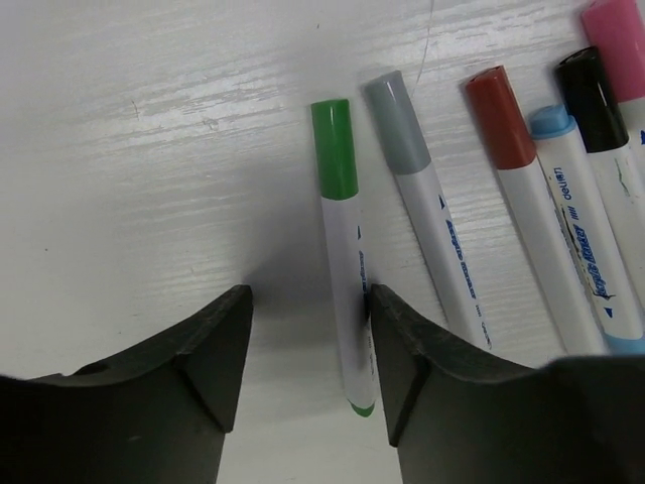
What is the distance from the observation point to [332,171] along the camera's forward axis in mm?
126

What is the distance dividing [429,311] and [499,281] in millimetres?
28

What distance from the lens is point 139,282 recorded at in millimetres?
150

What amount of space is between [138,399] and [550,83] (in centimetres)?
14.0

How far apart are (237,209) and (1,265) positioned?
95 mm

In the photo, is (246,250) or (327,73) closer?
(327,73)

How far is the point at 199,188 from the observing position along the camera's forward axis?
0.136 meters

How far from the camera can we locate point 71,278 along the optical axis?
150mm

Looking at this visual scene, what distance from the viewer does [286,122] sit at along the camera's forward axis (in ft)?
0.420

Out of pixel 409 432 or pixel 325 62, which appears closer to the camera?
pixel 409 432

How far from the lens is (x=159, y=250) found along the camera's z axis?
14.5 centimetres

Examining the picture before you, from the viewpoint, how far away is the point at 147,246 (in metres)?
0.145

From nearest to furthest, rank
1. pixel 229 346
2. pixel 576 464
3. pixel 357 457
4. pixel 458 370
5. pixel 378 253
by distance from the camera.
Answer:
pixel 576 464 → pixel 458 370 → pixel 229 346 → pixel 378 253 → pixel 357 457

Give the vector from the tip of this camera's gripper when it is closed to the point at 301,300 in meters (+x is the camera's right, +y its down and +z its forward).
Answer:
(-0.003, 0.004, 0.003)

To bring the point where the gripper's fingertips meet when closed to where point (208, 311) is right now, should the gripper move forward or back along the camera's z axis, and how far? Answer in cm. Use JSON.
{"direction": "back", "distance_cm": 3.7}

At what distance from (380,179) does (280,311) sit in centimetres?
6.3

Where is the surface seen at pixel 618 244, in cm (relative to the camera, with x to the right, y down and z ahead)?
(10.3, -0.1, 13.7)

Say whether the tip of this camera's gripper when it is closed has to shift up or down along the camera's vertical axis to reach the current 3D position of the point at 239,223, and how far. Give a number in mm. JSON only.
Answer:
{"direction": "up", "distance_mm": 25}

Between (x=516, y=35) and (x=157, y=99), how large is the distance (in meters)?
0.113

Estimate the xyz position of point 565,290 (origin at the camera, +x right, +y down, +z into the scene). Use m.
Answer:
(0.088, 0.016, 0.143)

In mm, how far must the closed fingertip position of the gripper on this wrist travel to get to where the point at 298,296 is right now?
6

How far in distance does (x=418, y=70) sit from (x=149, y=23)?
0.083 m

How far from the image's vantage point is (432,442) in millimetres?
71

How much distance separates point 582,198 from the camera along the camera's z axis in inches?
5.06

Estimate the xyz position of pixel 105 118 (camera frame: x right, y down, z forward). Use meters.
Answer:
(-0.072, -0.042, 0.128)

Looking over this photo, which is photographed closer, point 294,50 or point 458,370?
point 458,370

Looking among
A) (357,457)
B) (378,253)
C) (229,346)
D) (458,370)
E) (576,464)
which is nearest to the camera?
(576,464)
